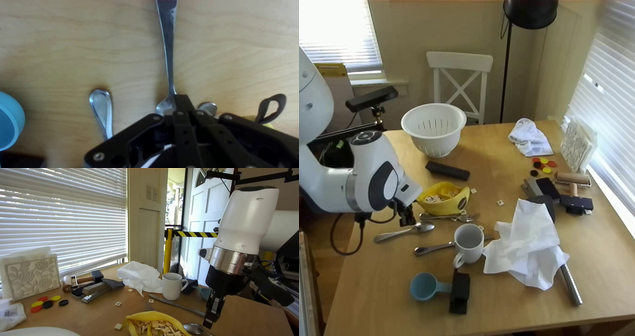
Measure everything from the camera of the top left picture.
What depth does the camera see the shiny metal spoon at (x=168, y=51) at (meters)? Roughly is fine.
Close to 0.18 meters.
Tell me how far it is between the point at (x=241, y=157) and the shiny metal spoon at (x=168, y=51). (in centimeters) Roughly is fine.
I'd say 13 centimeters.
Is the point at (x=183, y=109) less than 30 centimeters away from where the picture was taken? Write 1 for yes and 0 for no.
1
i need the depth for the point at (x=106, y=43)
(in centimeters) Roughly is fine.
Approximately 18 centimeters.
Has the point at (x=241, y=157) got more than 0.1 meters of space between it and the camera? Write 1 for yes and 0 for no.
0
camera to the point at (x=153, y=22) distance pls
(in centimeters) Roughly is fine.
I'd estimate 17 centimeters.
